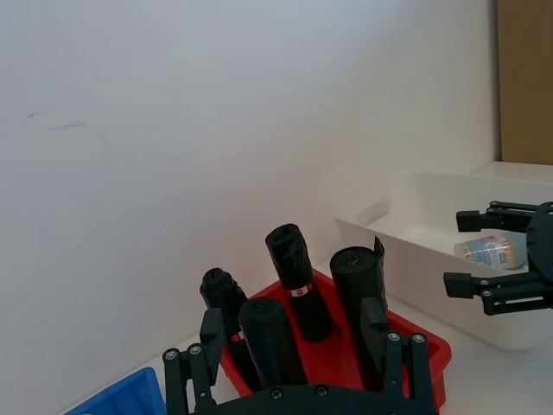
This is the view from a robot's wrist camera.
<question>i need the depth for the spot at <416, 55>
Give it in inches. Answer in JSON.</question>
<answer>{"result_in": 26.0}</answer>
<question>Hey, which is nearer the camera, the spot at <376, 288> or the spot at <15, 236>? Answer in JSON.</question>
<answer>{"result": "spot at <376, 288>"}</answer>
<question>What is the depth value of the spot at <117, 336>? Give it in inches. Answer in JSON.</question>
<answer>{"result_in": 19.2}</answer>
<question>Compute the depth of the spot at <70, 42> in camera coordinates. Give it in inches. Answer in JSON.</question>
<answer>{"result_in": 15.8}</answer>
<question>Distance between the spot at <15, 236> and the spot at <416, 55> please
Give it in inches. Answer in JSON.</question>
<answer>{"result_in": 28.4}</answer>
<question>What depth does the camera see the spot at <505, 367> at? Give it in inches. Answer in JSON.</question>
<answer>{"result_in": 13.8}</answer>
